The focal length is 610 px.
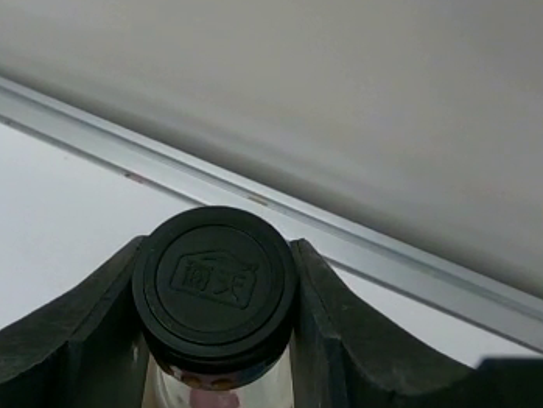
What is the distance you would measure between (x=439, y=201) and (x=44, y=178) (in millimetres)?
321

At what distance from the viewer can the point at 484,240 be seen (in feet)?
1.506

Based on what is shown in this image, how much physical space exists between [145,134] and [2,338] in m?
0.489

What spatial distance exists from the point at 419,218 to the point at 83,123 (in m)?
0.309

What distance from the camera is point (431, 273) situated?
48.2 cm

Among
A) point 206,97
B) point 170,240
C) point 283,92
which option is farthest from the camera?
point 206,97

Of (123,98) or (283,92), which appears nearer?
(283,92)

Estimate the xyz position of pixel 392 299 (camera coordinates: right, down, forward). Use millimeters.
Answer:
(90, 71, 462)

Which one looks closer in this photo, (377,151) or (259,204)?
(377,151)

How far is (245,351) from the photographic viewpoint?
4.47 inches

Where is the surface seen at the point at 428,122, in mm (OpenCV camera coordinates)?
(99, -52, 388)

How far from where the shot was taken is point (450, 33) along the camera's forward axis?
1.071 feet

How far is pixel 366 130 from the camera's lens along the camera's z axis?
42.0 centimetres

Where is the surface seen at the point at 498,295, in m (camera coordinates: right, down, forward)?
(0.171, 0.068, 0.472)

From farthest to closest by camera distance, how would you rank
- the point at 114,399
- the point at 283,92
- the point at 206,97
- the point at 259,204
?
the point at 259,204
the point at 206,97
the point at 283,92
the point at 114,399

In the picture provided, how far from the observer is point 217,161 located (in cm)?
54.0

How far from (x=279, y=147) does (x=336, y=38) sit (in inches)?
5.32

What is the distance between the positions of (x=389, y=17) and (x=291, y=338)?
25.7cm

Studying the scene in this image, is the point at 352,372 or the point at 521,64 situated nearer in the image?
the point at 352,372

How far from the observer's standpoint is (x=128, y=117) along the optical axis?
1.814ft

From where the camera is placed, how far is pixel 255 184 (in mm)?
521

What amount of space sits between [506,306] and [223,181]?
0.801 feet

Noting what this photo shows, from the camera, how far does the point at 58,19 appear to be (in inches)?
18.89
